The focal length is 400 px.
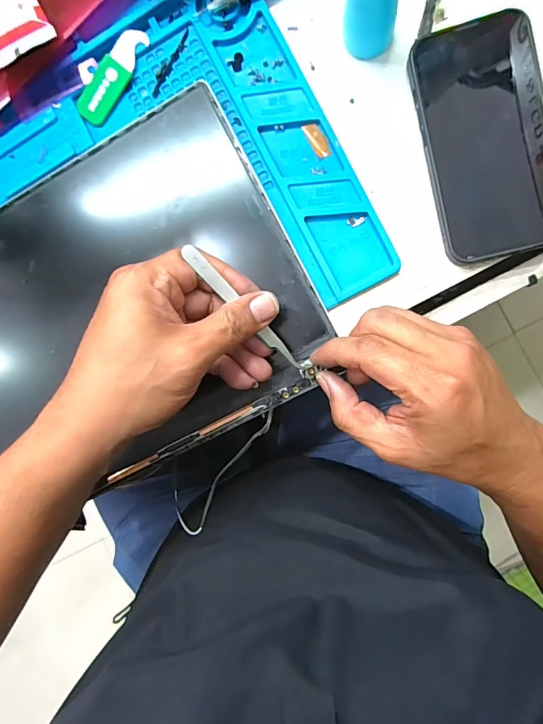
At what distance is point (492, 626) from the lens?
0.651 ft

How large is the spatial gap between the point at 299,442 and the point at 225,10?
428 millimetres

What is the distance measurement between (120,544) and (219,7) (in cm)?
58.9

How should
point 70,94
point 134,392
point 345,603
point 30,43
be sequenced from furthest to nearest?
point 70,94 → point 30,43 → point 345,603 → point 134,392

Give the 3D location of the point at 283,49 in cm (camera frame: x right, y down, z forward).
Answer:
(0.9, -21.7, 27.7)

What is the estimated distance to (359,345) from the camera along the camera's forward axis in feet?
0.765

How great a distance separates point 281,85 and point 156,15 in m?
0.104

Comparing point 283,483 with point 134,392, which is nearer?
point 134,392

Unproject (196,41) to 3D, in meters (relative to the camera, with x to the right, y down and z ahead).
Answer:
(-0.054, -0.229, 0.285)

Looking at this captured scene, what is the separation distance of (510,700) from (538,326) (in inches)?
38.49

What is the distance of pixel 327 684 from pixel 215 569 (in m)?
0.098

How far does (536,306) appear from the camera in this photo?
3.124 ft

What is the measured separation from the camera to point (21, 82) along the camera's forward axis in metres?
0.289

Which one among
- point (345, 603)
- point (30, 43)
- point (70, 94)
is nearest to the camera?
point (345, 603)

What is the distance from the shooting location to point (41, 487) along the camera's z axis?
214 mm

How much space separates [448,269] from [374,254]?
0.171 ft

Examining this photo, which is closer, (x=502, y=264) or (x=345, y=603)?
(x=345, y=603)

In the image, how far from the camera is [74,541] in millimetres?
1124

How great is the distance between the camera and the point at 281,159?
0.282 meters

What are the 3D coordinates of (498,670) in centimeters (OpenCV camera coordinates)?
(10.2, 13.9, 17.9)

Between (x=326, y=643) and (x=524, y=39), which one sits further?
(x=524, y=39)

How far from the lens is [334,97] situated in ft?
0.919

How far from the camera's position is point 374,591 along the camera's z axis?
0.761 ft
